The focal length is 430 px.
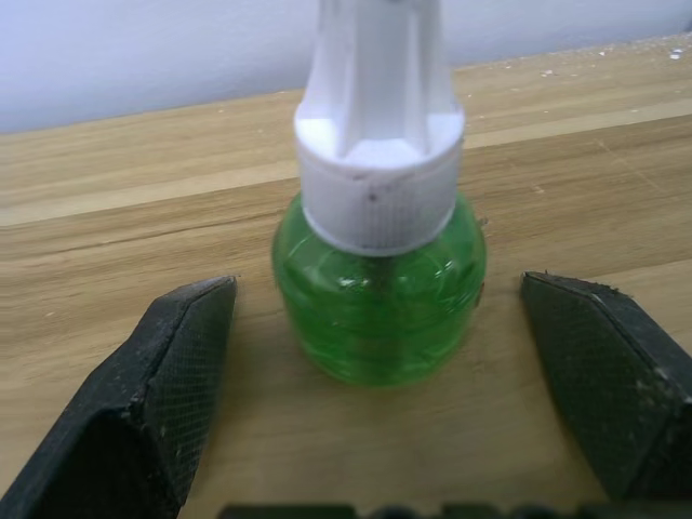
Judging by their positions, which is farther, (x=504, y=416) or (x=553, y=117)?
(x=553, y=117)

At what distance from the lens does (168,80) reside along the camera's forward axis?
0.184 meters

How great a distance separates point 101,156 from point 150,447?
0.136m

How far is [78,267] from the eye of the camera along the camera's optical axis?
4.90 inches

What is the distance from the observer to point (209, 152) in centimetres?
15.9

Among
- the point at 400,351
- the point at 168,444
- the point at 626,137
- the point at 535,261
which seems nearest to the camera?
the point at 168,444

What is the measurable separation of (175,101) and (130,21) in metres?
0.035

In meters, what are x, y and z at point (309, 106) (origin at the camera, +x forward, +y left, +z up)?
(0.061, 0.005, 0.021)

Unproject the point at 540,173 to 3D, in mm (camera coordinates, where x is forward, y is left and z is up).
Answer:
(137, -62, 27)

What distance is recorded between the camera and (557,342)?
0.274 feet

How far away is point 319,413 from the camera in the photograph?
92 millimetres

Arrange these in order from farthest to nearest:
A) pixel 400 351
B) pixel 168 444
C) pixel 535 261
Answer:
pixel 535 261
pixel 400 351
pixel 168 444

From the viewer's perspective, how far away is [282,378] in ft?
0.318

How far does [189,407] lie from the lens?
2.78 inches

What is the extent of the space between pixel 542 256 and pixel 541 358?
31mm

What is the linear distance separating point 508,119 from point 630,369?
4.67 inches

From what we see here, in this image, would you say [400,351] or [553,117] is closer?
[400,351]

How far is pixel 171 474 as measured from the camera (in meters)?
0.065

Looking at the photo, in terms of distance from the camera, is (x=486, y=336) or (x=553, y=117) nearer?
(x=486, y=336)

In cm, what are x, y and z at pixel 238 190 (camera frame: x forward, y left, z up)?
(14.3, 3.6, 2.2)

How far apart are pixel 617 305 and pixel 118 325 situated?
0.364ft

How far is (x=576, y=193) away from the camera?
13.0cm

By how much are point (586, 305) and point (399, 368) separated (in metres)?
0.037
